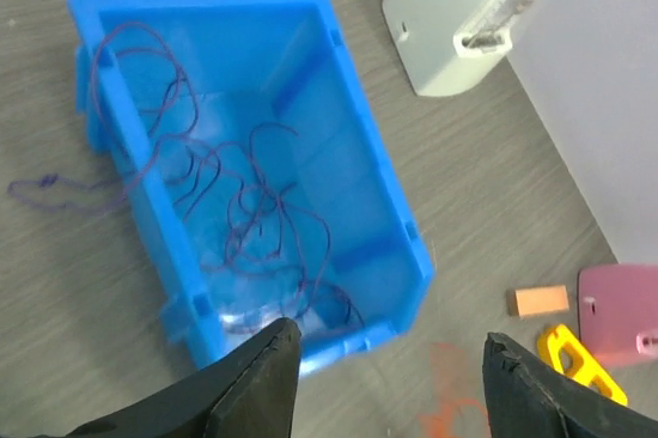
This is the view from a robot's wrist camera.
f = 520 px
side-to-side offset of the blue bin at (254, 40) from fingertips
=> 9.4 centimetres left
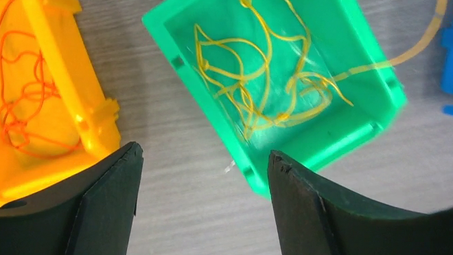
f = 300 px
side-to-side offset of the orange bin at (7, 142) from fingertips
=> 18.2 centimetres left
